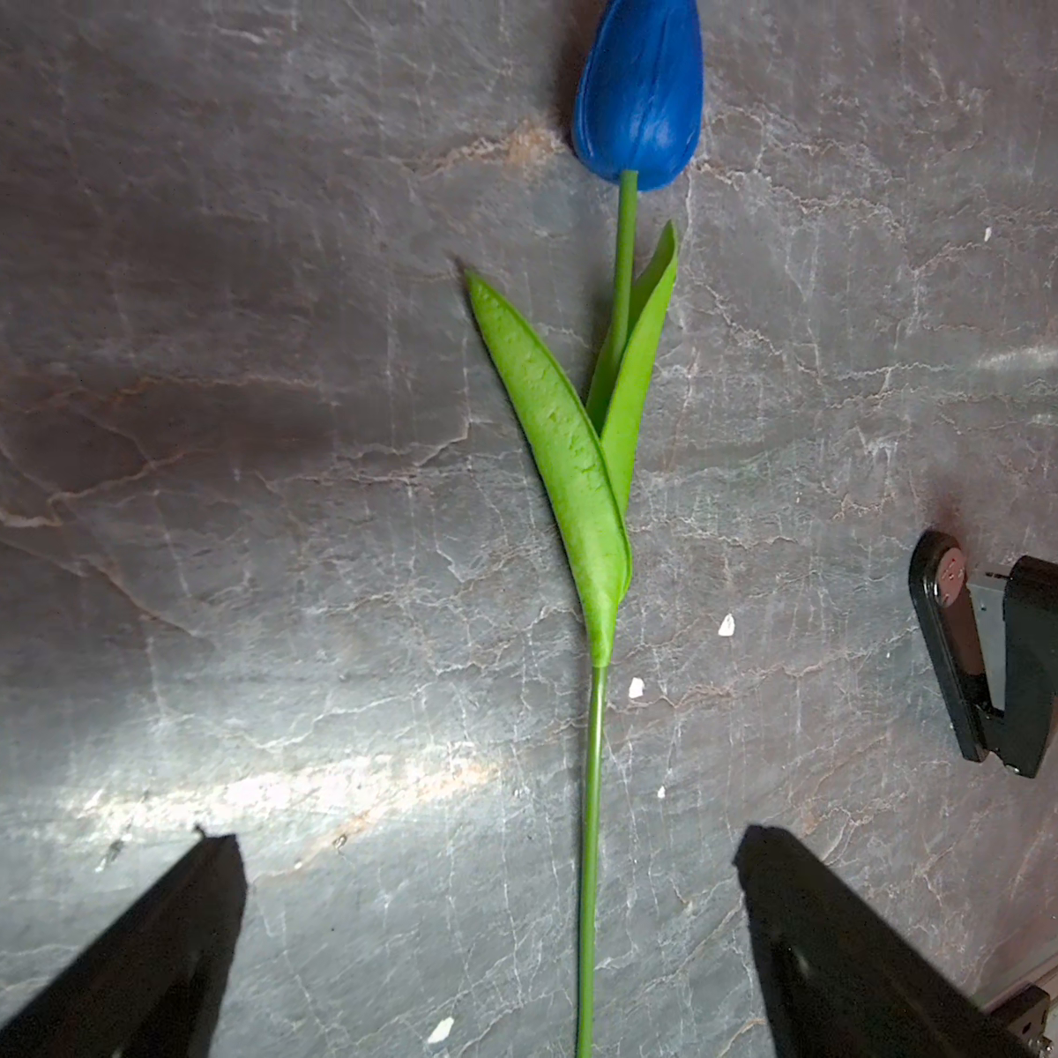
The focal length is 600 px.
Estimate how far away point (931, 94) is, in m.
0.255
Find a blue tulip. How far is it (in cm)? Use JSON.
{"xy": [644, 75], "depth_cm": 14.7}
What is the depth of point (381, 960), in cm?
16.8
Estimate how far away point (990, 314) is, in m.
0.306
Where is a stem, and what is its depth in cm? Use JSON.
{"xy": [597, 696], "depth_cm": 19.2}
